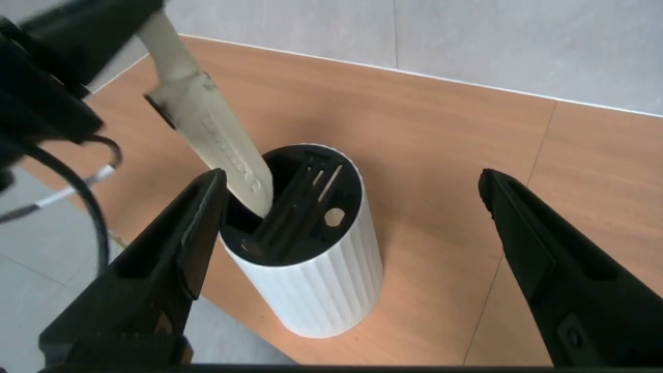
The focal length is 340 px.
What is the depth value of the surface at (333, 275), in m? 0.322 meters
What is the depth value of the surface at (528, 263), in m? 0.097 meters
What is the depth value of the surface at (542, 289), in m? 0.091 meters
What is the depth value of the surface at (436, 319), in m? 0.429 meters
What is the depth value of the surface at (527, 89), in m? 0.623 meters
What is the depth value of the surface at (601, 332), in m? 0.072 meters
